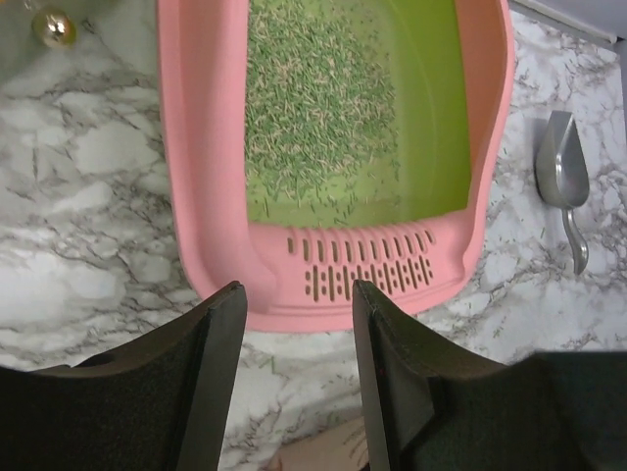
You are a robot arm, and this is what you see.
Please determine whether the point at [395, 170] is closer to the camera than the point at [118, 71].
No
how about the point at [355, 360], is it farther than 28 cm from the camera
Yes
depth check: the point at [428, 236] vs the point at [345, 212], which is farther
point at [345, 212]
